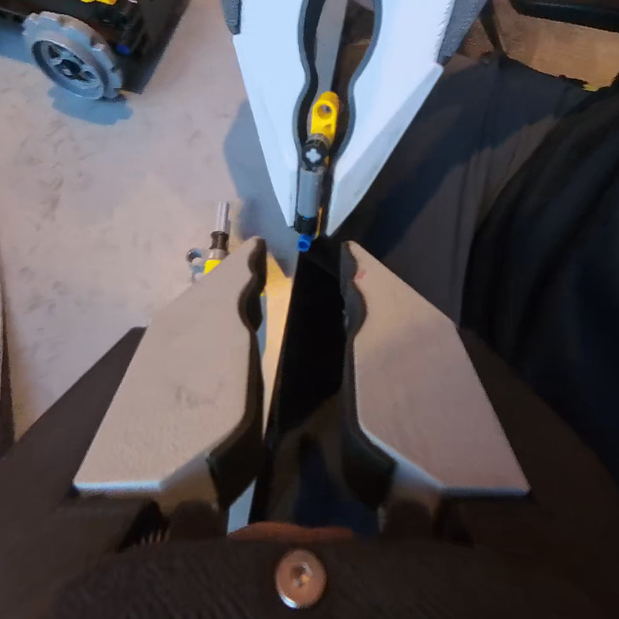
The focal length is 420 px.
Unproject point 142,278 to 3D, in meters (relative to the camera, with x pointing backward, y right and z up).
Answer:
(-0.173, -0.070, 0.013)

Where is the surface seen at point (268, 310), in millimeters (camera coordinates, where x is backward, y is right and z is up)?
(-176, -18, 0)

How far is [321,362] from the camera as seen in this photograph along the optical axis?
0.580 feet

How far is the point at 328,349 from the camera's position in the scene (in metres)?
0.179

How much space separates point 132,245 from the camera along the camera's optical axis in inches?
6.95

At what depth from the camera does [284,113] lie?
13.0cm

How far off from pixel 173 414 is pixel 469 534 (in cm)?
5.0

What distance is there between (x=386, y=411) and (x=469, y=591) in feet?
0.098

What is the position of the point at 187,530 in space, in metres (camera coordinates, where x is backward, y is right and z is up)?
(-0.059, -0.017, -0.030)

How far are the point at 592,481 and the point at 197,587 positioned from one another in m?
0.058

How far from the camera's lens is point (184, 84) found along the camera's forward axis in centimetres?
20.0

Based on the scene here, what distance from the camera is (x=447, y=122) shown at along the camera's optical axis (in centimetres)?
31.6

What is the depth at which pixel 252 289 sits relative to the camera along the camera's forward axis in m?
0.107

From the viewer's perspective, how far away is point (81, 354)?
0.163 meters

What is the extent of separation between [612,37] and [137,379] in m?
1.595

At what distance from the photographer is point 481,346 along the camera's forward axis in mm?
91
